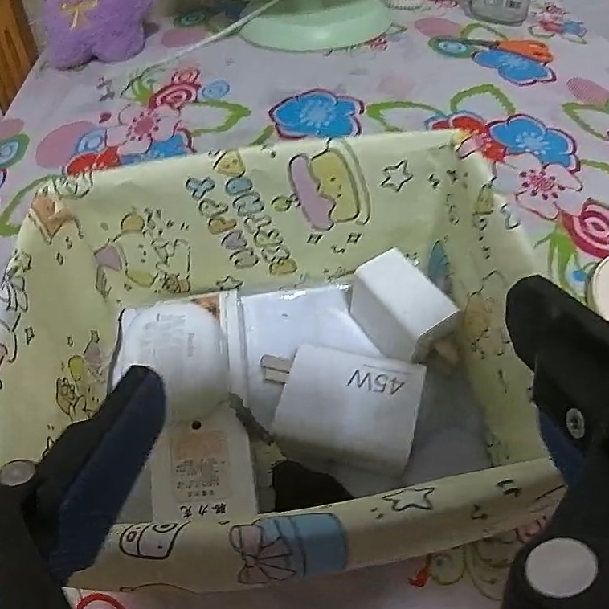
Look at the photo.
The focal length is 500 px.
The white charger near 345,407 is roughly five centimetres across.
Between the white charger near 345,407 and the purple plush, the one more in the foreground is the white charger.
